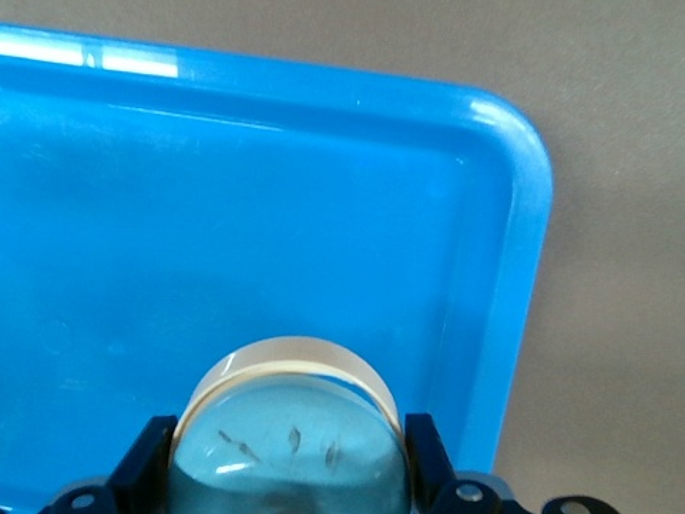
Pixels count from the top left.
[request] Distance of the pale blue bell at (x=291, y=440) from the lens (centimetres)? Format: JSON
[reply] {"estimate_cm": 12.1}
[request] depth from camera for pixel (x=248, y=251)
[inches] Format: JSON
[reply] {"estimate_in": 9.2}
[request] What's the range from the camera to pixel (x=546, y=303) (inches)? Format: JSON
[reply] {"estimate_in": 9.0}
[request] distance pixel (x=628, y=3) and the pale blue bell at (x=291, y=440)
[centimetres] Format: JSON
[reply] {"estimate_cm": 19.7}
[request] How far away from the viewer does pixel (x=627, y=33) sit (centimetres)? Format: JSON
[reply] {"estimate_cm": 20.5}
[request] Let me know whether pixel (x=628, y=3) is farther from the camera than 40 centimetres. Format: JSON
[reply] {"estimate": false}
